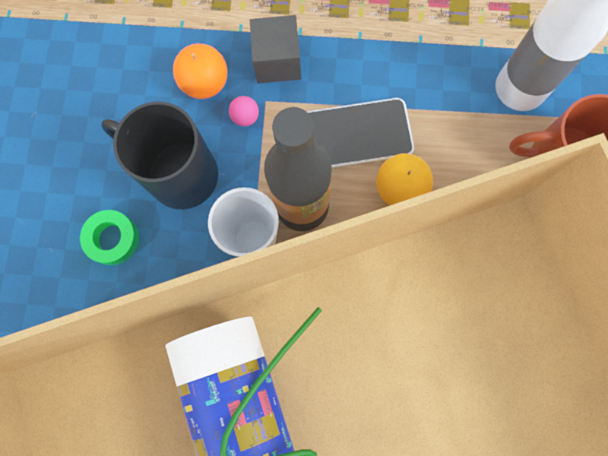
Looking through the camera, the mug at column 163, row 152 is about 63.1 cm away.
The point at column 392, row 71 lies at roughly 64.9 cm from the camera.
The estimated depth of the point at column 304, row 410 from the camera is 57.0 cm.
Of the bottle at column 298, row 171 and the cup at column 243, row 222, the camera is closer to the bottle.
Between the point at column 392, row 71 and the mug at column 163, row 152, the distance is 28.5 cm.
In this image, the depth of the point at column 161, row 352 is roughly 58.5 cm.
